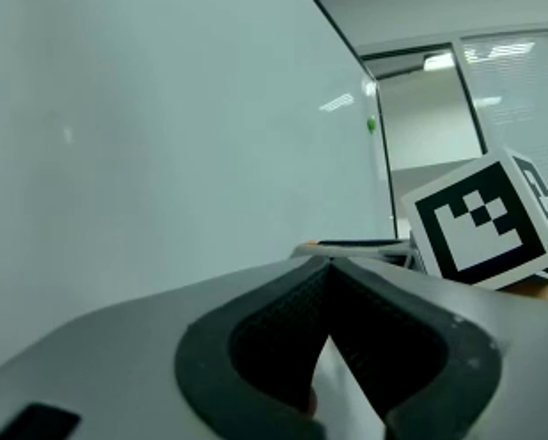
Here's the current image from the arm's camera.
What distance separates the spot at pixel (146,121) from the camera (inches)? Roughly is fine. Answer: 6
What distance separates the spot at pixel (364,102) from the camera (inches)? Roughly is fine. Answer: 19
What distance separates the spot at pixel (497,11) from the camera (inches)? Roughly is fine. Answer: 35
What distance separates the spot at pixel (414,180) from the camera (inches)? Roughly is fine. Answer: 119
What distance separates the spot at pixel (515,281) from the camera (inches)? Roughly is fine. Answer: 4
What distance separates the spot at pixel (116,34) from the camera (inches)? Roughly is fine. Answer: 5
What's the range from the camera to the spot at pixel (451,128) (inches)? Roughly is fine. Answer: 98
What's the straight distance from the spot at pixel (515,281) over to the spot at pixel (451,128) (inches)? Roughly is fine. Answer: 126
